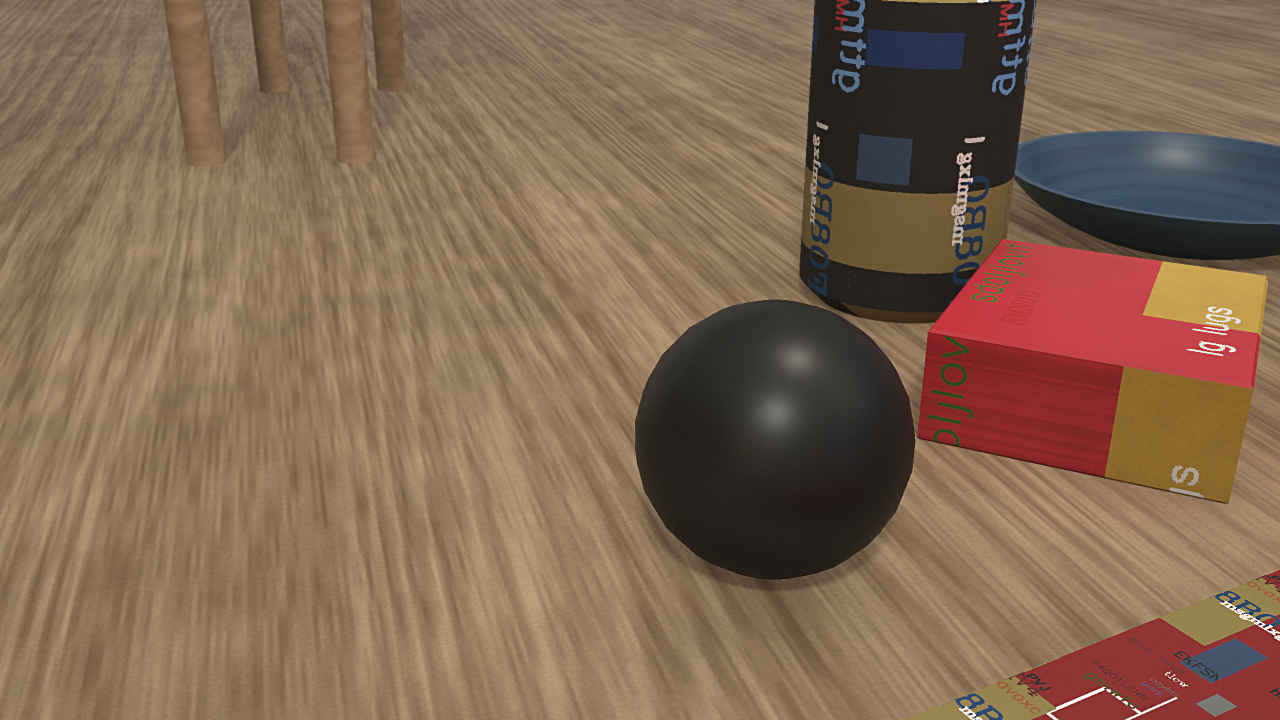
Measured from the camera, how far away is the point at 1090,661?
0.711 feet

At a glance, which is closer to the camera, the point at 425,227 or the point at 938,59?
the point at 938,59

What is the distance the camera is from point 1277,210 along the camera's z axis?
48.4cm

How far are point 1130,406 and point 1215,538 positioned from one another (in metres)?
0.035

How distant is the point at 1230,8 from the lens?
1.074 metres

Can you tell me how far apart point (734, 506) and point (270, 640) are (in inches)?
3.65

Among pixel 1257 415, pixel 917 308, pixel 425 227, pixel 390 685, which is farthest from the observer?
pixel 425 227

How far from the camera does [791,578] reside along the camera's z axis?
0.843ft

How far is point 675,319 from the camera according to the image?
0.392m

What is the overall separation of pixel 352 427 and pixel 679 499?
0.390ft

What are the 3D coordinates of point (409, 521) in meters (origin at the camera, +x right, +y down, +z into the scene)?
(-0.052, 0.036, 0.278)

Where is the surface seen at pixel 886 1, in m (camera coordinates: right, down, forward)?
(0.070, -0.101, 0.349)

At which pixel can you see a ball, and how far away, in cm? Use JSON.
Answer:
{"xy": [774, 439], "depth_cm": 22.5}

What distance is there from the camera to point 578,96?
0.716 metres

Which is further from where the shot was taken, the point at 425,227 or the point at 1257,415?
the point at 425,227

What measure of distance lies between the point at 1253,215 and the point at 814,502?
34.2 cm

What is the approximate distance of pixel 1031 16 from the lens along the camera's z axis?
36.2 centimetres

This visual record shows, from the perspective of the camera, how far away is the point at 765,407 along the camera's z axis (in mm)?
226
